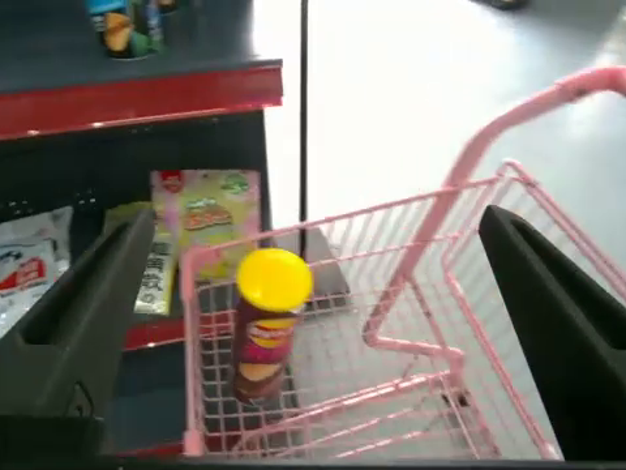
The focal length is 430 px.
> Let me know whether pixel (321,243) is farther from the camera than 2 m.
No
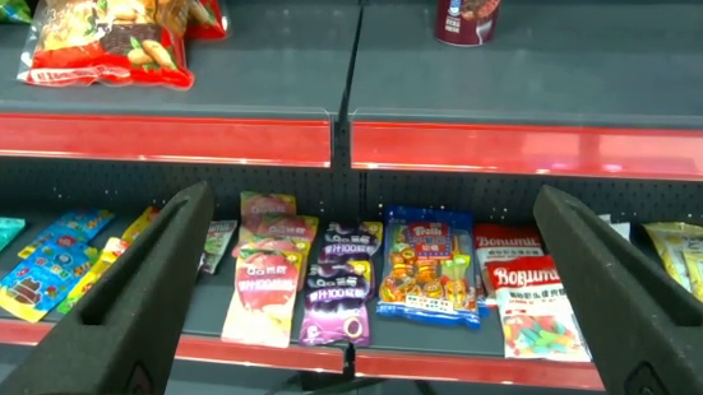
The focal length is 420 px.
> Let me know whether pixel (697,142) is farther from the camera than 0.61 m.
No
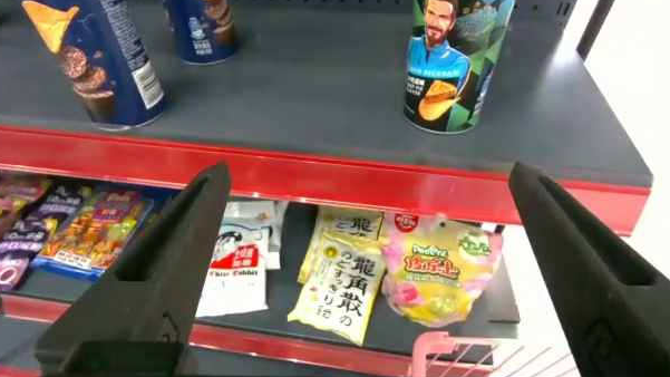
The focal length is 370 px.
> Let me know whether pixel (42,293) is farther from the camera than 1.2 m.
No
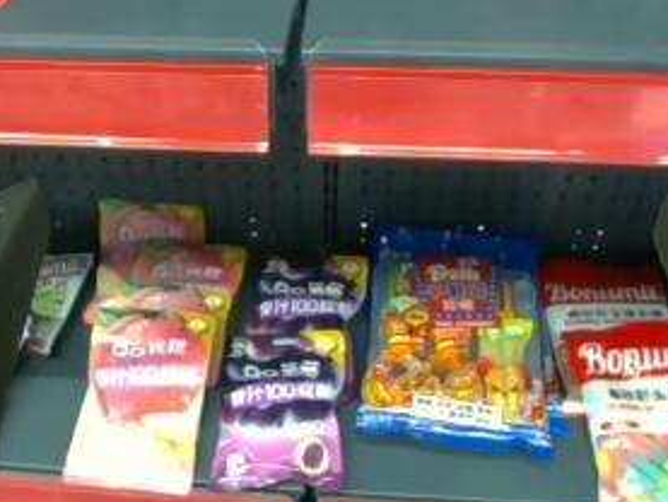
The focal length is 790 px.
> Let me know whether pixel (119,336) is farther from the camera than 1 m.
No
